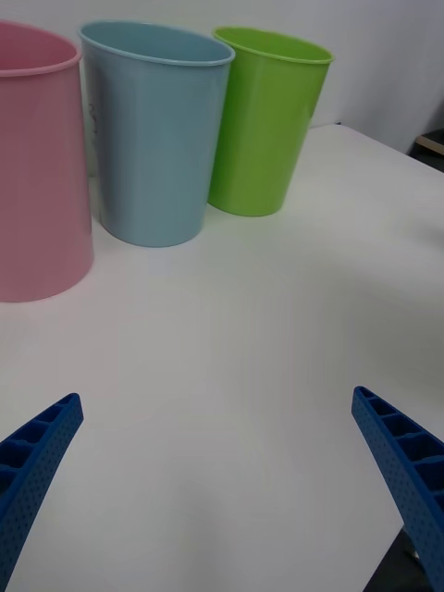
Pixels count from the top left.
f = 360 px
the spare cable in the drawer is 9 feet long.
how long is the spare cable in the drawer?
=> the spare cable is 9 feet long.
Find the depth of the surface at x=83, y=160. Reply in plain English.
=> The surface at x=83, y=160 has a depth from the camera of 35.1 centimeters.
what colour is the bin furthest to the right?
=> bright lime green
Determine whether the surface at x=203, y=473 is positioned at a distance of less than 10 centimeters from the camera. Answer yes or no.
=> No.
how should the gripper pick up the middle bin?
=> pinch the rim gently with one finger inside and one outside, then lift straight up.
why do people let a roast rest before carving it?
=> resting helps the meat hold on to its juices when it's cut.
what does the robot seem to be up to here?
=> probably sorting things into containers
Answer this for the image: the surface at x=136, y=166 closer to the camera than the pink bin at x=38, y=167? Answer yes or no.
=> No.
